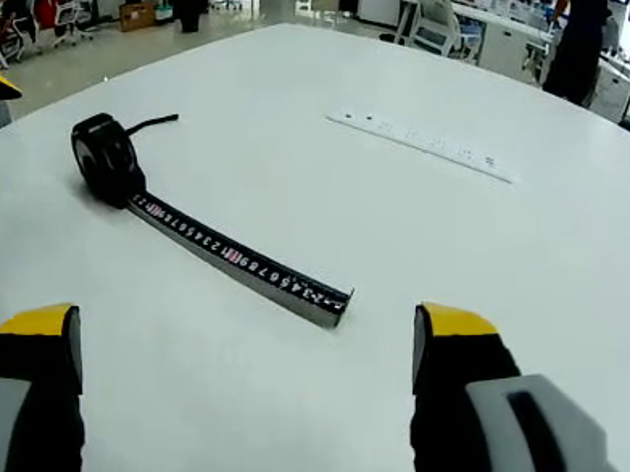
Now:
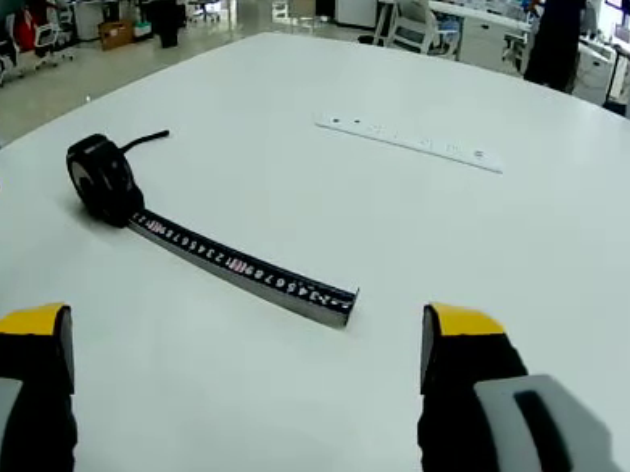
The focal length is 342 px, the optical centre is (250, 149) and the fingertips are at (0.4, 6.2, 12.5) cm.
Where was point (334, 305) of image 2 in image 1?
[326, 305]
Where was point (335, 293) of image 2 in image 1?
[329, 293]
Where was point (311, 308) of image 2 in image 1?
[304, 306]
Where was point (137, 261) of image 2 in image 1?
[136, 245]
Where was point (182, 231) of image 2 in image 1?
[181, 216]
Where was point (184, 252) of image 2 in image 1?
[181, 237]
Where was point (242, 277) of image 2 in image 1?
[237, 269]
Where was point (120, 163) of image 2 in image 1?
[123, 144]
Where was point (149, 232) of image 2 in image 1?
[147, 215]
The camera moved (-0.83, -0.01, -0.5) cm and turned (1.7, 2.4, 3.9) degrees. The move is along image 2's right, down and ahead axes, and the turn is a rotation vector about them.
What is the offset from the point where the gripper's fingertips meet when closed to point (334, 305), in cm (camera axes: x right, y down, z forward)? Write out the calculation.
Same point in image 1: (326, 305)
Lens distortion: large, but it has little effect on this depth
With the camera's turn undone = (326, 305) rotated by (-1.7, -2.4, -3.9) degrees = (323, 311)
Parallax in x = 323 - 334 = -11 px
Pixels from centre = 323 - 250 = 73 px
Depth = (focal length * move right - pixels from centre * move ahead) / parallax = (342 * (-0.83) - 73 * (-0.5)) / (-11) = (-283.86 - (-36.5)) / (-11) = -247.36 / (-11) = 22.5 cm
Right of the camera: about 6.1 cm
Down from the camera: about 11.4 cm
From the fingertips = (right, down, depth) - fingertips = (6.1, 11.4, 22.5) - (0.4, 6.2, 12.5) = (5.7, 5.2, 10.0) cm
Would closing now pinch that exact spot? no
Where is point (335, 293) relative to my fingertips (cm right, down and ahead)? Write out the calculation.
Same point in image 1: (329, 293)
Lens distortion: large, but it has little effect on this depth
With the camera's turn undone = (329, 293) rotated by (-1.7, -2.4, -3.9) degrees = (325, 298)
Parallax in x = 325 - 335 = -10 px
Pixels from centre = 325 - 250 = 75 px
Depth = (focal length * move right - pixels from centre * move ahead) / parallax = (342 * (-0.83) - 75 * (-0.5)) / (-10) = (-283.86 - (-37.5)) / (-10) = -246.36 / (-10) = 24.6 cm
Right of the camera: about 6.7 cm
Down from the camera: about 11.4 cm
From the fingertips = (right, down, depth) - fingertips = (6.7, 11.4, 24.6) - (0.4, 6.2, 12.5) = (6.3, 5.2, 12.1) cm
Would closing now pinch that exact spot? no
